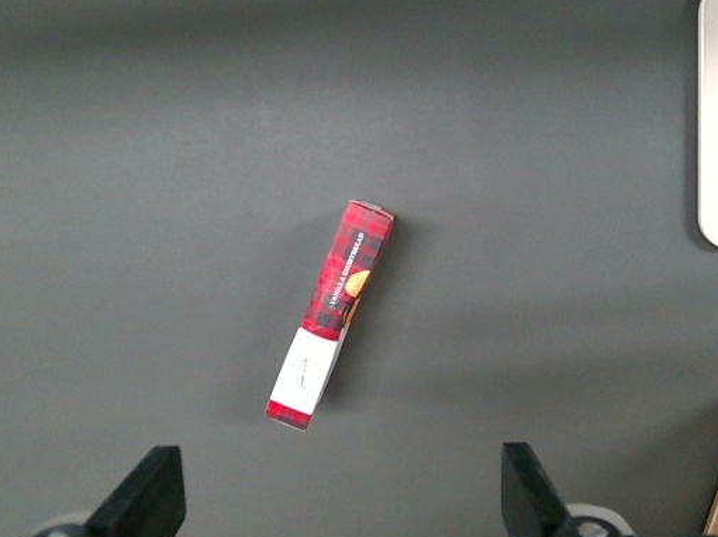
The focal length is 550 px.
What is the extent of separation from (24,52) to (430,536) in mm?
651

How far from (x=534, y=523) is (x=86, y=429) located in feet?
1.976

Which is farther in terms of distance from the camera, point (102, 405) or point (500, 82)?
point (102, 405)

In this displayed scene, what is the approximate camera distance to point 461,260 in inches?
21.49

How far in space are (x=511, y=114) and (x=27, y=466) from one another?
2.079 feet

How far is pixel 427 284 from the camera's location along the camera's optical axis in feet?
1.810

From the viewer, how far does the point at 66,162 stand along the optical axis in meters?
0.563

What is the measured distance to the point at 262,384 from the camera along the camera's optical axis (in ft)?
1.910

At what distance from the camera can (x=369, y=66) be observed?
1.741ft

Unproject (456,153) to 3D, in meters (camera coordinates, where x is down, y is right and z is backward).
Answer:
(-0.113, 0.097, -0.534)

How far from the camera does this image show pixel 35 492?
0.609 m

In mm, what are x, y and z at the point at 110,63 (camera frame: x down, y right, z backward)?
(-203, -245, -548)

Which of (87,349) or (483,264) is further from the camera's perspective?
(87,349)

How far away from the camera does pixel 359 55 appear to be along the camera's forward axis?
0.530 m

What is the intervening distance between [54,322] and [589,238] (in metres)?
0.558

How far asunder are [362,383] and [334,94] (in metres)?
0.293

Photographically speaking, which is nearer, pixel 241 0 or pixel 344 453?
pixel 241 0

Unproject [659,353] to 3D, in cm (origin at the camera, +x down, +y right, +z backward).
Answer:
(8.7, 30.7, -54.4)

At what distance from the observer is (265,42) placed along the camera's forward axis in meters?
0.536

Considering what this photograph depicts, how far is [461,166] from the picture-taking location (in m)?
0.535

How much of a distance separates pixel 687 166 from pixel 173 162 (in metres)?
0.509
